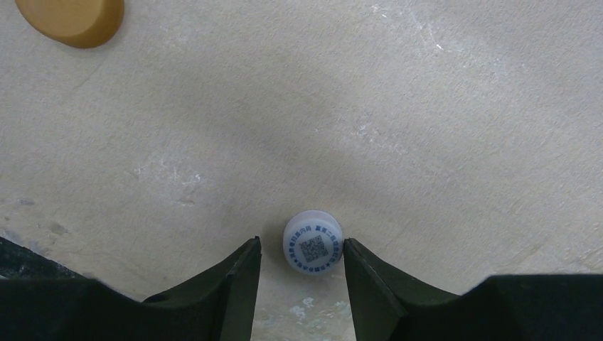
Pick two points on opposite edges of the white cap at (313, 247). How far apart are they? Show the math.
Physical size ≈ 3.1 cm
Edges: (313, 210), (313, 274)
Size in the image = 274 − 210 = 64 px
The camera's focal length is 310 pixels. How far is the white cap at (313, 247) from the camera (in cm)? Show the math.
Distance from the camera = focal length × physical size ÷ size in the image = 310 × 3.1 ÷ 64 = 15.0 cm
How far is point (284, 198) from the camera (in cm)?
15.6
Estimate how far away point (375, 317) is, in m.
0.09
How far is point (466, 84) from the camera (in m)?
0.15
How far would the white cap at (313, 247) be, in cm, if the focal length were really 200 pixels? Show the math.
Distance from the camera = focal length × physical size ÷ size in the image = 200 × 3.1 ÷ 64 = 9.7 cm
